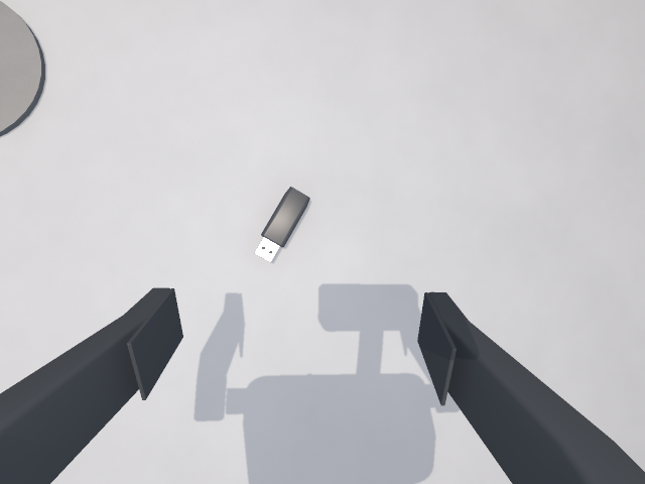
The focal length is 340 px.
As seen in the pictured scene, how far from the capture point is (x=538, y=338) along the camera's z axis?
25.1cm

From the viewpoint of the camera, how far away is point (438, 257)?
0.789ft

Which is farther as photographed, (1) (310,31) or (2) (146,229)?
(1) (310,31)

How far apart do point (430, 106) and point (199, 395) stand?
249 millimetres

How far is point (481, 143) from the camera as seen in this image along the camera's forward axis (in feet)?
0.824

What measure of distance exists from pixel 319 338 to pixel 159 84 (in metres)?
0.191

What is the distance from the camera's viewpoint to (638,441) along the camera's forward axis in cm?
26.2

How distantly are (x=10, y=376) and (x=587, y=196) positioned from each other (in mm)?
405

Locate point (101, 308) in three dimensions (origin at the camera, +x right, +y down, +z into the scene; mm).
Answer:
(-131, 39, 201)

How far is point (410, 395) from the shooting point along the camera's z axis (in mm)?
232

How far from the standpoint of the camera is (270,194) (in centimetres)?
22.2

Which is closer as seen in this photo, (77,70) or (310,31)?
(77,70)

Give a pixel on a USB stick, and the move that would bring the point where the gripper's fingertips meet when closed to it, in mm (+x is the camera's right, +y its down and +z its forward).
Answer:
[282, 223], offset (-16, -41, 75)

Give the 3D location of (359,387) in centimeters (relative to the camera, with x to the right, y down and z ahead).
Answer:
(2.4, 9.7, 22.6)

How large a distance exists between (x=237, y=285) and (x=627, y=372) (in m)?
0.304

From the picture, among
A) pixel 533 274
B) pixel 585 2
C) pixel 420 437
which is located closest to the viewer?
pixel 420 437

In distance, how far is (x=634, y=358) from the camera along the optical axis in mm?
266

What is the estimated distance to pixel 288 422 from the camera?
0.216m
